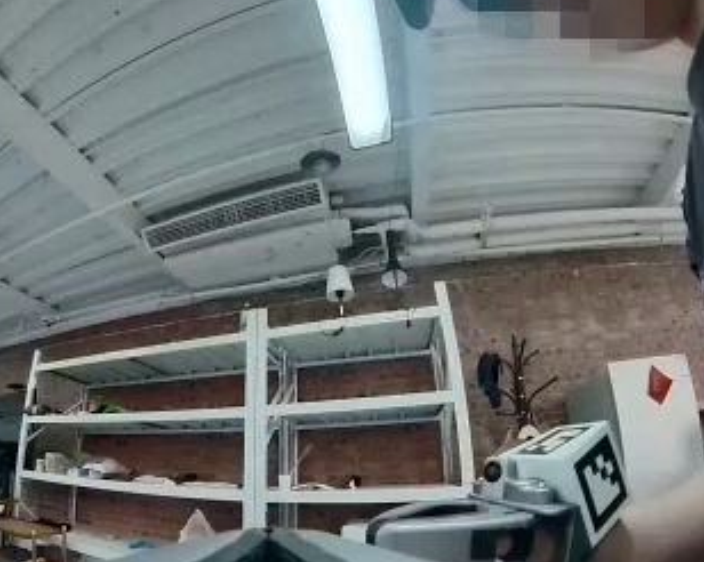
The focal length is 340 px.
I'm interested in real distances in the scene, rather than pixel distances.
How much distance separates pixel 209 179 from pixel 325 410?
1.649 m

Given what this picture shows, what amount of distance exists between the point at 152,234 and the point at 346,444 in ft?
6.396

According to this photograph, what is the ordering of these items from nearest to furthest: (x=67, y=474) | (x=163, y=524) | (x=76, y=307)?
(x=67, y=474)
(x=163, y=524)
(x=76, y=307)

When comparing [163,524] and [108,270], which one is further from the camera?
[108,270]

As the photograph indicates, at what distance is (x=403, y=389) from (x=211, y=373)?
55.97 inches

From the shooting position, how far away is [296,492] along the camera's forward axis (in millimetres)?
1411

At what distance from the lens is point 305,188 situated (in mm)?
2078

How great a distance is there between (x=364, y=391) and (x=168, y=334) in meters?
1.775

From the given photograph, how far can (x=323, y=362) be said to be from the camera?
2.344 meters

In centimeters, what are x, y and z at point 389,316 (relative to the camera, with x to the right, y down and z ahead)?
(19.4, 17.7, 179.3)

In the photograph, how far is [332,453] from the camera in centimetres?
204.4

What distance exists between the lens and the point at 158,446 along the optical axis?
216.8cm

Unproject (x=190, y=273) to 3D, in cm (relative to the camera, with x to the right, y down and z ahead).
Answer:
(-121.3, -9.7, 247.0)

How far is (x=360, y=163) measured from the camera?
2264mm

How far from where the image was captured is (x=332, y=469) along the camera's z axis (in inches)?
78.56

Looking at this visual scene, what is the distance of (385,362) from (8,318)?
15.534 feet

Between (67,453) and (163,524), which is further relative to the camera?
(67,453)

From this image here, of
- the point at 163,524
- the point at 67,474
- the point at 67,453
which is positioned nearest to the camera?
the point at 67,474

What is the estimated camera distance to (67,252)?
2423 mm

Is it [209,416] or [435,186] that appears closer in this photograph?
[209,416]

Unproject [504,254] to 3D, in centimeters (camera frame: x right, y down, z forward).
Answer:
(108.5, -20.9, 252.6)

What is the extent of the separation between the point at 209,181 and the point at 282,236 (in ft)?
2.026

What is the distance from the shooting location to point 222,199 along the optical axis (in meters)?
2.365
